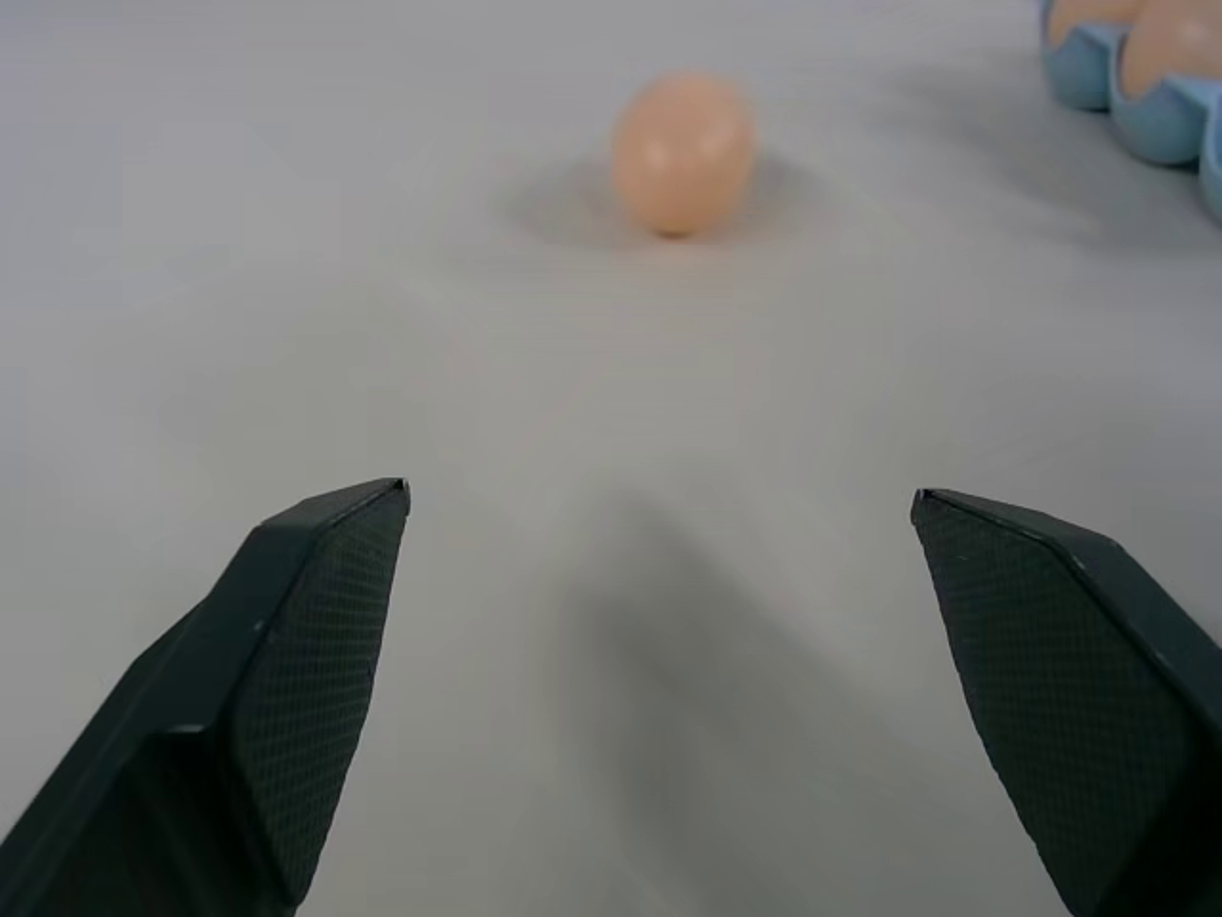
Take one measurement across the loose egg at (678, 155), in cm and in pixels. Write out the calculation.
Physical size ~ 4.1 cm
Opposite edges: (611, 155), (755, 155)
Apparent size = 755 - 611 = 144 px
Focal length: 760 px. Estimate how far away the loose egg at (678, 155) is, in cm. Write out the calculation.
Distance = focal length * physical size / apparent size = 760 * 4.1 / 144 = 21.6 cm
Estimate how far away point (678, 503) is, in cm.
14.9
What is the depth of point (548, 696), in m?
0.120
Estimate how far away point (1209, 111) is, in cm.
21.3
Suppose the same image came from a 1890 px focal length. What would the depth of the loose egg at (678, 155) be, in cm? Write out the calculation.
Distance = focal length * physical size / apparent size = 1890 * 4.1 / 144 = 53.8 cm
